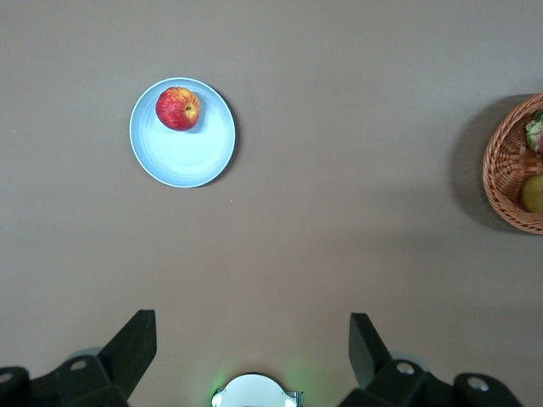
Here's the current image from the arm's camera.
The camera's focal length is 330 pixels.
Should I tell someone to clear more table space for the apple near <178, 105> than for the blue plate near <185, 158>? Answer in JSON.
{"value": "no"}

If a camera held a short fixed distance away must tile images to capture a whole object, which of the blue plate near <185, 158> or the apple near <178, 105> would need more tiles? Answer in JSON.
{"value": "the blue plate"}

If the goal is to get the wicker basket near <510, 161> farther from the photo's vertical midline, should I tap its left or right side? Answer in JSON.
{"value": "left"}

